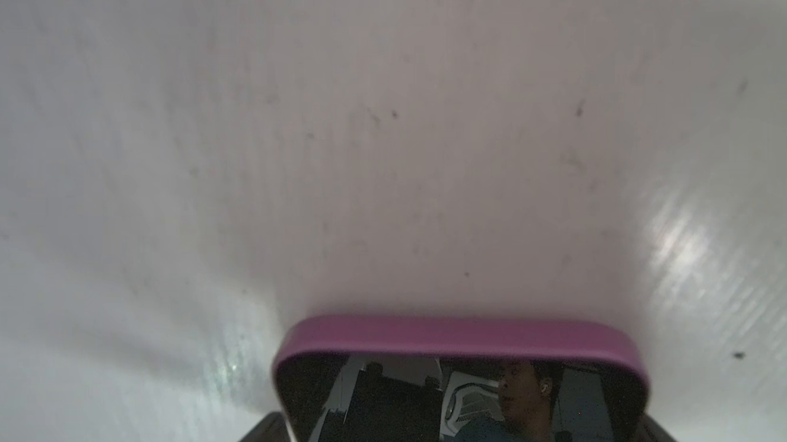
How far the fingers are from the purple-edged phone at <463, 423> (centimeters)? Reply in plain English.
Measured at the fingertips, my distance to the purple-edged phone at <463, 423> is 1.4 cm.
